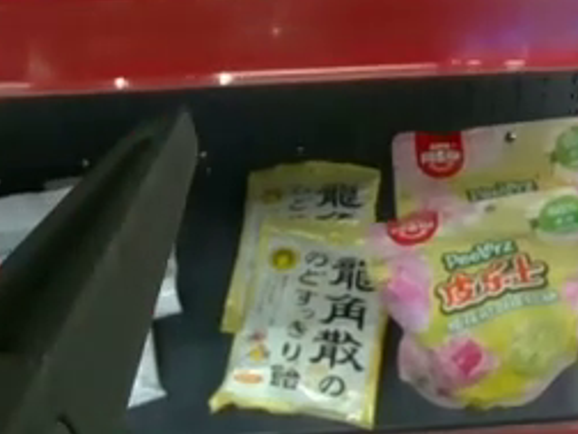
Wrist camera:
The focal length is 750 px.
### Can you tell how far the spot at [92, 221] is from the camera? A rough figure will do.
around 0.10 m

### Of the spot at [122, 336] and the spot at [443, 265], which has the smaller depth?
the spot at [122, 336]

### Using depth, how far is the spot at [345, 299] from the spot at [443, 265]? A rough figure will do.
around 0.17 m

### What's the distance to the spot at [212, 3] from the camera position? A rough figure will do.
around 0.29 m

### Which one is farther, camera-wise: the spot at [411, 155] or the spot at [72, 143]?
the spot at [72, 143]

